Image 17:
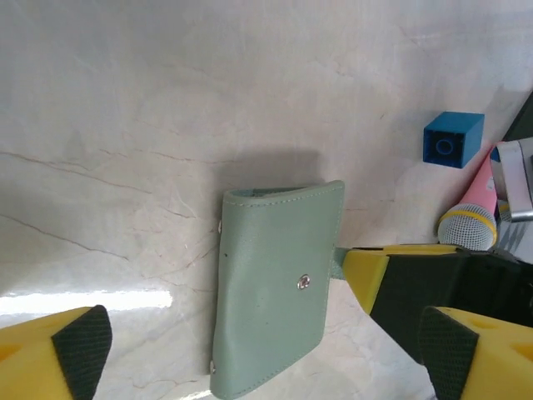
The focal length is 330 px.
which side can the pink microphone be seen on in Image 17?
right
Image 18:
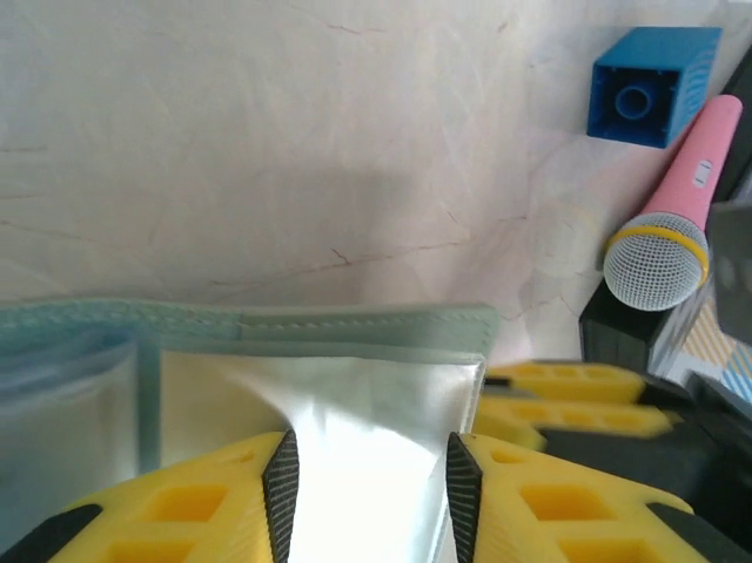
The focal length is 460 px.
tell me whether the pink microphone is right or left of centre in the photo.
right
